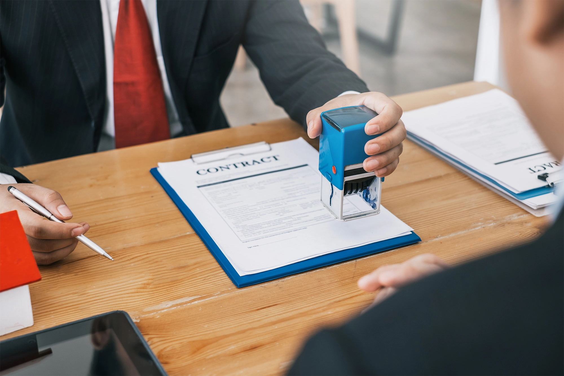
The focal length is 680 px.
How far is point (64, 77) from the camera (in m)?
1.110
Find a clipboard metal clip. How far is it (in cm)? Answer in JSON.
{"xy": [230, 152], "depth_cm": 97.2}
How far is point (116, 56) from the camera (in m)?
1.115
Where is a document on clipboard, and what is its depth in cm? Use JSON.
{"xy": [269, 205], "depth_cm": 85.5}
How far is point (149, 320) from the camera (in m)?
0.698
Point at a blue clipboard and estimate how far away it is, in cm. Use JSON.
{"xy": [286, 268], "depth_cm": 75.3}
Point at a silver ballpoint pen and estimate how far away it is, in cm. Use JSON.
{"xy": [54, 218], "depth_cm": 77.4}
